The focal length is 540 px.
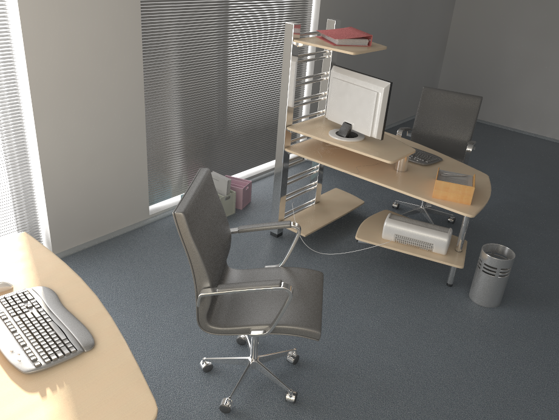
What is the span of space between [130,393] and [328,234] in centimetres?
270

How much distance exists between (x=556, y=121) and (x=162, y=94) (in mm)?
5227

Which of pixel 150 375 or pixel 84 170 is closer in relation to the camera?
pixel 150 375

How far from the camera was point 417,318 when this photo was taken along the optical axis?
3353 millimetres

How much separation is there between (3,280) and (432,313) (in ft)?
8.04

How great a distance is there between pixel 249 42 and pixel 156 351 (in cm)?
271

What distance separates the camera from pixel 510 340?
10.6 feet

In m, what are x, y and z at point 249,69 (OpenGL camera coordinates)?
(-0.26, 1.20, -4.62)

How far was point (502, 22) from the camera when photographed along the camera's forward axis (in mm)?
6865

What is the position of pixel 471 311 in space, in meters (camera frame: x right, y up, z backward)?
(1.25, -0.66, -3.46)

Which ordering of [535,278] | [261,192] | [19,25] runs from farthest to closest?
[261,192] → [535,278] → [19,25]

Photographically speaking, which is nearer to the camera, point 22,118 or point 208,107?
point 22,118

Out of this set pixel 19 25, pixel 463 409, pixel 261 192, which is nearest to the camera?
pixel 463 409

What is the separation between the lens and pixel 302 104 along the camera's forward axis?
12.6 ft

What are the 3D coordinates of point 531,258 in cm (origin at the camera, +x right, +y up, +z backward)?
(195, -37, -413)

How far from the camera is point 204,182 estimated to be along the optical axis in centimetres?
245

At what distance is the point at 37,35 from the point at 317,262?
2.27 meters

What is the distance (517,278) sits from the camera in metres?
3.85

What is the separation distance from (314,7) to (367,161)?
2045 mm

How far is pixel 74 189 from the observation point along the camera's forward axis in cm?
361

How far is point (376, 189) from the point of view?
5086 millimetres

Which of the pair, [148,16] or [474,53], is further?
[474,53]

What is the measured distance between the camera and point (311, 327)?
7.71 feet
